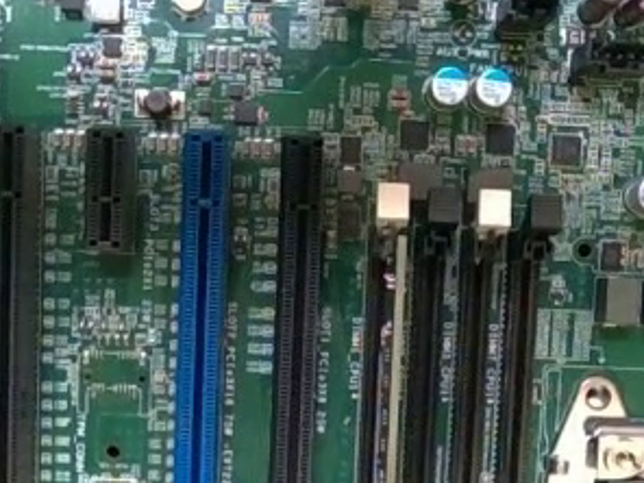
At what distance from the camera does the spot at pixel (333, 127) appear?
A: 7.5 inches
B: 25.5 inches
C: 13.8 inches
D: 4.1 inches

A

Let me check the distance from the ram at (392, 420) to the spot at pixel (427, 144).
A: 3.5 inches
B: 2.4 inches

B

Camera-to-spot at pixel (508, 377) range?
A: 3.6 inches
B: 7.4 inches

B

